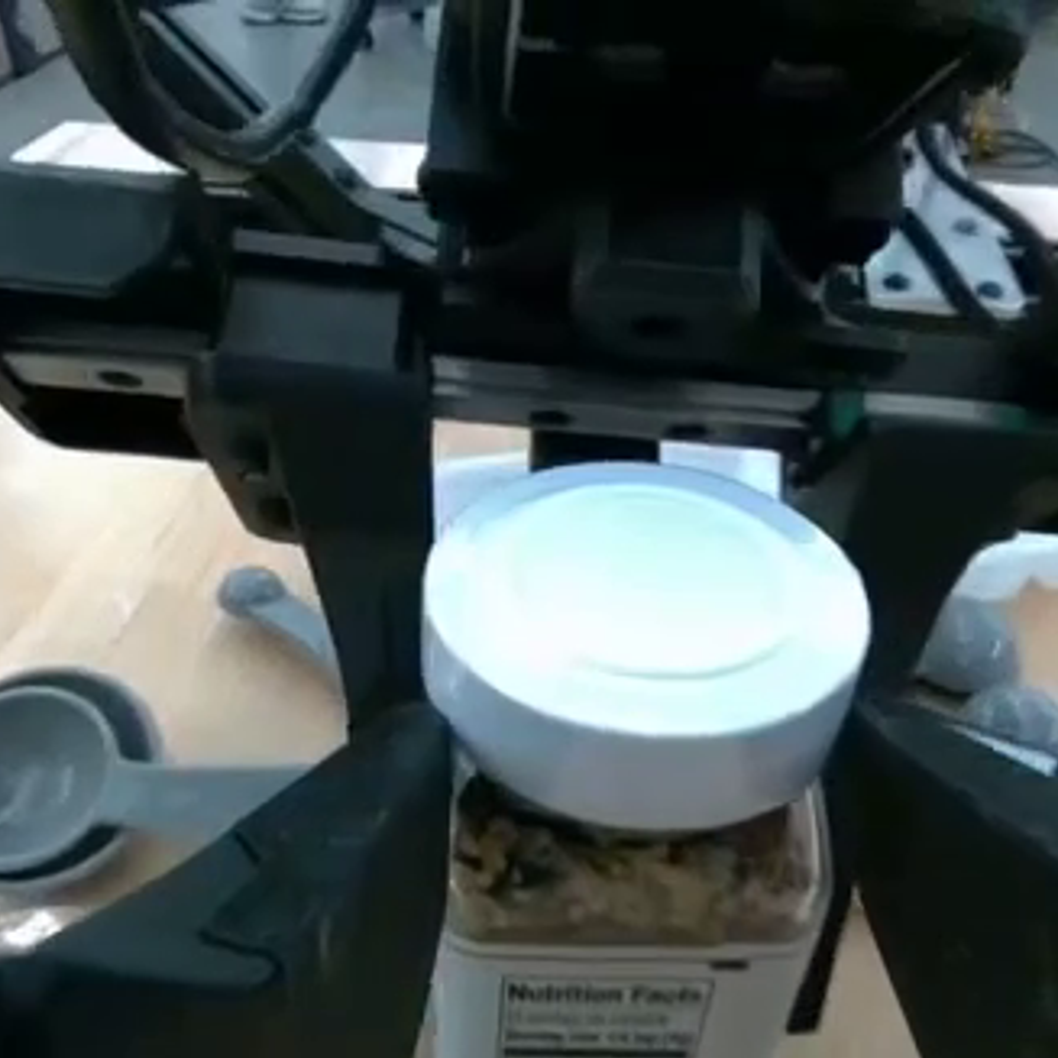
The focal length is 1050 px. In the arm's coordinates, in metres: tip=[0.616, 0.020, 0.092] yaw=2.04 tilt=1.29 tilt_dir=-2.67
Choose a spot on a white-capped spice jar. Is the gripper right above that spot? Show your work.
White-capped spice jar: pixel (645, 648)
Spot straight below the gripper: (651, 754)
Offset right in the image ≈ -0.002 m
Offset up in the image ≈ -0.001 m
Image right, in the arm's axes = (cos(yaw), sin(yaw)) = (cos(2.04), sin(2.04)) = (-0.452, 0.892)
Image up, in the arm's axes = (-sin(yaw), cos(yaw)) = (-0.892, -0.452)
Move = offset right × image right + offset up × image up = -0.002 × (-0.452, 0.892) + (-0.001) × (-0.892, -0.452) = (0.002, -0.001) m
Target = tip + move = (0.616, 0.020) + (0.002, -0.001) = (0.618, 0.019) m
Distance to move = √(0.002² + (-0.001)²) = 0.002 m
Lined up (within 0.02 m)? 0.002 < 0.02, so yes
